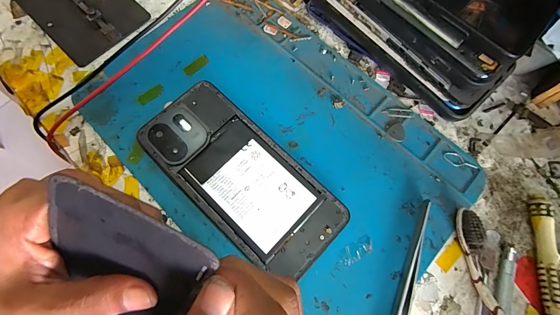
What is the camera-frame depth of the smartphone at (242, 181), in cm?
23.0
